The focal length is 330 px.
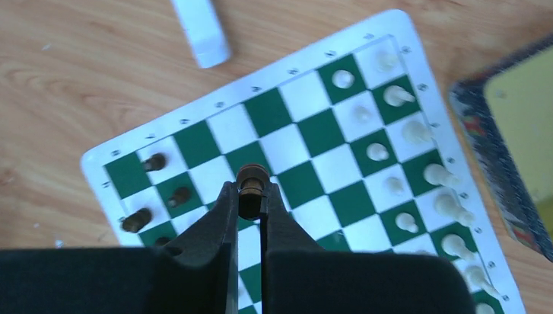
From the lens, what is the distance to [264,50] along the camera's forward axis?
0.30 m

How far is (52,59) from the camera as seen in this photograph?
298mm

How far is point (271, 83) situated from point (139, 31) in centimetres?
13.1

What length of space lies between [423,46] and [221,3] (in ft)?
0.61

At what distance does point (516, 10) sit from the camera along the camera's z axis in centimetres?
29.0

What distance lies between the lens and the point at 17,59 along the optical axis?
298 millimetres

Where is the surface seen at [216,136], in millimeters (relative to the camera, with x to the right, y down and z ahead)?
(-57, -19, 307)

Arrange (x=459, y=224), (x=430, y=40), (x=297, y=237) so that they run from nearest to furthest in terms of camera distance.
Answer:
(x=297, y=237)
(x=430, y=40)
(x=459, y=224)

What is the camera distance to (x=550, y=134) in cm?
30.5

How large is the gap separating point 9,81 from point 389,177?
373mm

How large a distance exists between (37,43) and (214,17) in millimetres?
173

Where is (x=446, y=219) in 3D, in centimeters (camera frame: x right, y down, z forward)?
(16.2, 5.9, 31.8)

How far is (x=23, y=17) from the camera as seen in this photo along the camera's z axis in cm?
29.2

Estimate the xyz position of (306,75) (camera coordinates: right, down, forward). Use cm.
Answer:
(2.7, -7.5, 29.9)

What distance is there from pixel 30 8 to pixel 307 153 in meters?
0.29

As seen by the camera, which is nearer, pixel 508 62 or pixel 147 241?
pixel 508 62

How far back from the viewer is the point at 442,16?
291 millimetres

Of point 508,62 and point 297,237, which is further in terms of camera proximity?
point 508,62

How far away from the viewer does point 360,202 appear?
31.6cm

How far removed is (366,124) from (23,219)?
0.35m

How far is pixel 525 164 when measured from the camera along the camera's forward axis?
0.31m

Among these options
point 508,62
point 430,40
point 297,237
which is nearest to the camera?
point 297,237
